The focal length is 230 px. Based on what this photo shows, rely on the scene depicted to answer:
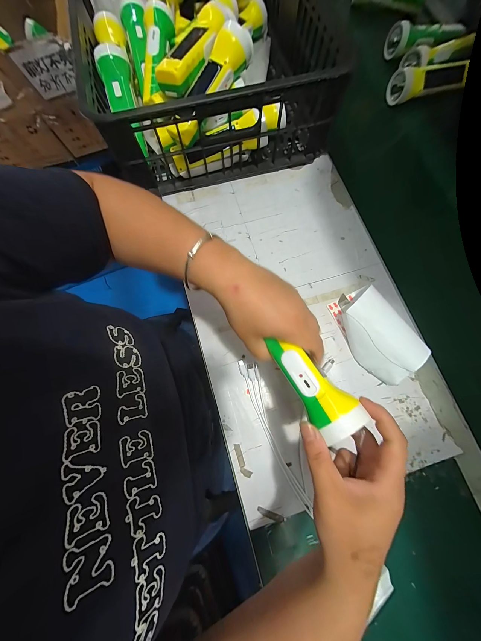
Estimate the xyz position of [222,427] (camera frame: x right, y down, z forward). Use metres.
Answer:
(-0.026, 0.153, 0.326)

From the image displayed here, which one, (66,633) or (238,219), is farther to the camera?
(238,219)

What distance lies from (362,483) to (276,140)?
0.543 metres

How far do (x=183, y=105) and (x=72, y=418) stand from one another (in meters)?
0.378

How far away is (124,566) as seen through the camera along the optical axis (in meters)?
0.147

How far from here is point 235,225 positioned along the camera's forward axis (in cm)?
40.7

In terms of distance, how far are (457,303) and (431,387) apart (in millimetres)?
439

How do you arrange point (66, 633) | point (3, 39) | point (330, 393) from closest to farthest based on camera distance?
point (66, 633) < point (330, 393) < point (3, 39)

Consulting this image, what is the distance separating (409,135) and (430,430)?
65.3 cm

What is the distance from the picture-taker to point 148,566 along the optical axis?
0.157m

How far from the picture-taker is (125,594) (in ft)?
0.461

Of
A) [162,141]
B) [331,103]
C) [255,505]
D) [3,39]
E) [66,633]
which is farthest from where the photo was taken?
[3,39]

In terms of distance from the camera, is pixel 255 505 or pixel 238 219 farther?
pixel 238 219

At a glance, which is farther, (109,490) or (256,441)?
(256,441)

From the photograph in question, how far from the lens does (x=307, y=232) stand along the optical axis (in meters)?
0.401

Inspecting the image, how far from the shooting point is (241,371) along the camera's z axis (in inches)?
13.40

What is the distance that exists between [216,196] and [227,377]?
0.330 meters

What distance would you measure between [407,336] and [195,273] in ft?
0.978

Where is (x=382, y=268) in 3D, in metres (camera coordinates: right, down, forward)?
(0.239, -0.088, 0.381)

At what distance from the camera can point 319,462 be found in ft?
0.623

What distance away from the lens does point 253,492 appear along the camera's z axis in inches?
12.01

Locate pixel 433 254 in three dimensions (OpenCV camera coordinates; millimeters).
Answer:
(540, -185, 638)

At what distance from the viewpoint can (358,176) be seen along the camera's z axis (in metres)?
0.661
